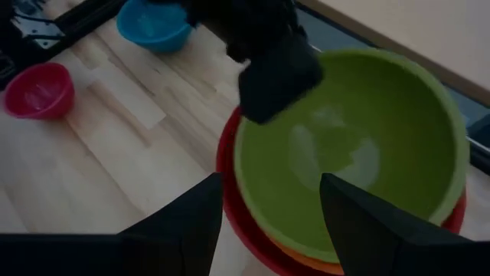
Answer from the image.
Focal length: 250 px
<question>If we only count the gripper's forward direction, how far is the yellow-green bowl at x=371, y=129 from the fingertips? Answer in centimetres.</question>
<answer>19.4</answer>
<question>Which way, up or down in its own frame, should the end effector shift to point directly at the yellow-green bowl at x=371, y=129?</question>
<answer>down</answer>
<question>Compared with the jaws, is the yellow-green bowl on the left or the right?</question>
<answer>right</answer>
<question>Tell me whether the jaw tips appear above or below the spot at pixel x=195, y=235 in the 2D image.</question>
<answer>above</answer>
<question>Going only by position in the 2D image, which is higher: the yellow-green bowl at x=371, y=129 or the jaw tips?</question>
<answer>the yellow-green bowl at x=371, y=129</answer>
